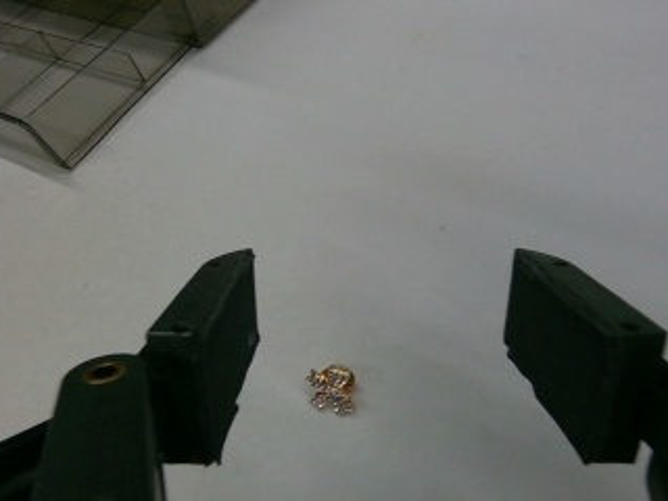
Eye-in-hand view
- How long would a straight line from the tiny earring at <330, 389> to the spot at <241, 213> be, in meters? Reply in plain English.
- The spot at <241, 213> lies at a distance from the tiny earring at <330, 389> of about 0.086 m.
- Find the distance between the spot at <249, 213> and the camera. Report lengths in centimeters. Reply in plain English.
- The distance between the lens and the spot at <249, 213> is 19.2 cm.
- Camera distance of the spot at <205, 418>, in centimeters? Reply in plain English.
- Looking through the camera, the spot at <205, 418> is about 7.0 cm away.
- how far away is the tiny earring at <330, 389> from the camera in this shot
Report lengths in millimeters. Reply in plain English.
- In camera coordinates, the tiny earring at <330, 389> has a depth of 143 mm.
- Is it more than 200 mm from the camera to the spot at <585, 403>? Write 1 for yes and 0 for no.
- 0
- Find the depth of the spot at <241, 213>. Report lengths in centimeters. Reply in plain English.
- Along the camera's viewing axis, the spot at <241, 213> is 19.2 cm out.
